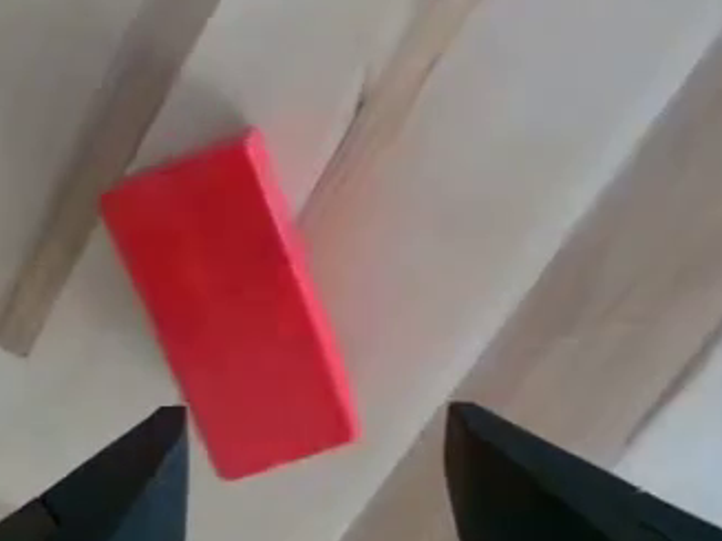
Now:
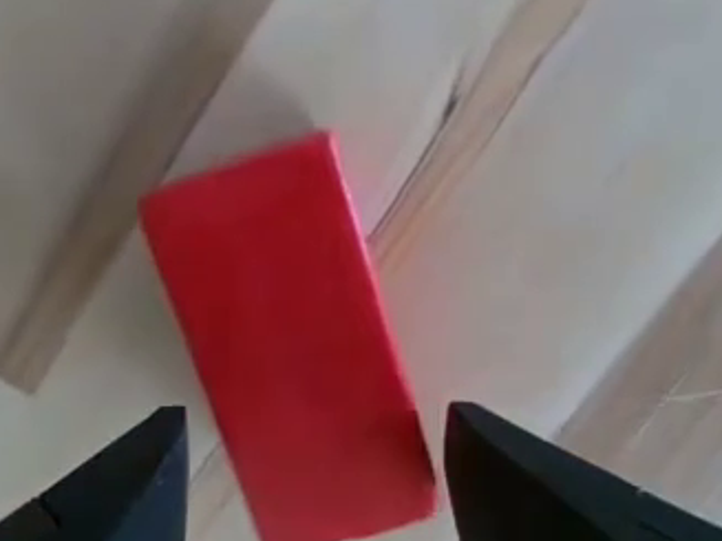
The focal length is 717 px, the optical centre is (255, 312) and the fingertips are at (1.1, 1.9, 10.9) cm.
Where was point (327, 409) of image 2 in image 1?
[264, 360]
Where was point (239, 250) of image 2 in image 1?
[185, 234]
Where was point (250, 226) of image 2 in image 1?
[193, 214]
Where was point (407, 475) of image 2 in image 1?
[331, 408]
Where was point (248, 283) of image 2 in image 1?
[194, 261]
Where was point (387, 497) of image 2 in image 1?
[317, 427]
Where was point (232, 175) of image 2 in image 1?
[179, 172]
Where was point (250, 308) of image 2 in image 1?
[197, 280]
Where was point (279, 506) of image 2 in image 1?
[229, 439]
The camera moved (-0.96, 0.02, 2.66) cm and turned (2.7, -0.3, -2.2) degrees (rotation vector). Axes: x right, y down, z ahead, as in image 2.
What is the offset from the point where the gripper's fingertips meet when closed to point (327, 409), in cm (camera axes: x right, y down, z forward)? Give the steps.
Same point in image 1: (264, 360)
Lens distortion: small
Corrected for the turn = (264, 360) rotated by (-2.7, 0.3, 2.2) degrees = (265, 394)
Parallax in x = 265 - 327 = -62 px
Pixels from centre = 265 - 255 = 10 px
Depth = (focal length * move right - pixels from centre * move ahead) / parallax = (717 * (-0.96) - 10 * 2.66) / (-62) = (-688.32 - 26.6) / (-62) = -714.92 / (-62) = 11.5 cm
Right of the camera = (x - centre x) * depth / focal length = (327 - 255) * 11.5 / 717 = 1.2 cm
Down from the camera = (y - centre y) * depth / focal length = (409 - 312) * 11.5 / 717 = 1.6 cm
Offset = (right, down, depth) - fingertips = (1.2, 1.6, 11.5) - (1.1, 1.9, 10.9) = (0.1, -0.3, 0.6) cm
Would the fingertips close on that exact spot? maybe
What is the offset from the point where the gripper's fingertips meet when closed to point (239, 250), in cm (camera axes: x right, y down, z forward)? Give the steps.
Same point in image 1: (185, 234)
Lens distortion: small
Corrected for the turn = (185, 234) rotated by (-2.7, 0.3, 2.2) degrees = (191, 266)
Parallax in x = 191 - 239 = -48 px
Pixels from centre = 191 - 255 = -64 px
Depth = (focal length * move right - pixels from centre * move ahead) / parallax = (717 * (-0.96) - (-64) * 2.66) / (-48) = (-688.32 - (-170.24)) / (-48) = -518.08 / (-48) = 10.8 cm
Right of the camera = (x - centre x) * depth / focal length = (239 - 255) * 10.8 / 717 = -0.2 cm
Down from the camera = (y - centre y) * depth / focal length = (250 - 312) * 10.8 / 717 = -0.9 cm
Offset = (right, down, depth) - fingertips = (-0.2, -0.9, 10.8) - (1.1, 1.9, 10.9) = (-1.3, -2.8, -0.1) cm
Would the fingertips close on that exact spot? no
